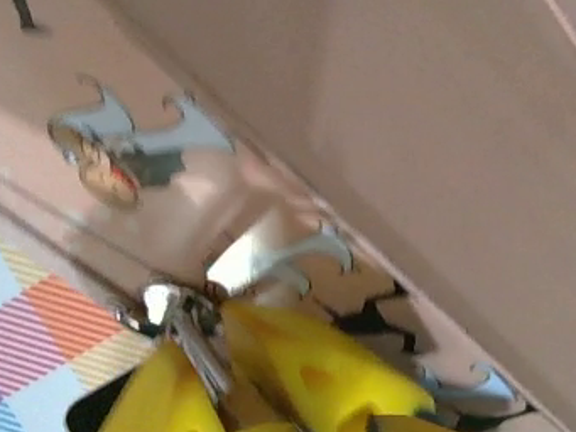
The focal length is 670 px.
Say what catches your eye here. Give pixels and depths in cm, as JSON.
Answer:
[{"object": "small grey key", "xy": [196, 348], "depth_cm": 11.2}]

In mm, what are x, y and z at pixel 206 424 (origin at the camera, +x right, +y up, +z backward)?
(-13, -32, -104)

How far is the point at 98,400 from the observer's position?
201mm

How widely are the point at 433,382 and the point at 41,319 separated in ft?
2.109

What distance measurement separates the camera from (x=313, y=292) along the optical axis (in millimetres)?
125

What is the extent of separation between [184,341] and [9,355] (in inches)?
26.78

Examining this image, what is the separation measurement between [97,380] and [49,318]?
0.269ft

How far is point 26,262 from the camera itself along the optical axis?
2.303 feet

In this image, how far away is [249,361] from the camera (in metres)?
0.113

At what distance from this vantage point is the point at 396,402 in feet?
0.383

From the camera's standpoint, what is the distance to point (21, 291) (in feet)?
2.322

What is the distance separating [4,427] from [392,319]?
2.366ft

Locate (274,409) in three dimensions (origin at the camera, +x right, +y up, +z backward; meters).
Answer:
(-0.002, -0.032, -0.112)

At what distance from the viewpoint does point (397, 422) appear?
8.5 cm

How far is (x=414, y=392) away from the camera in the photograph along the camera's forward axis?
0.119 m
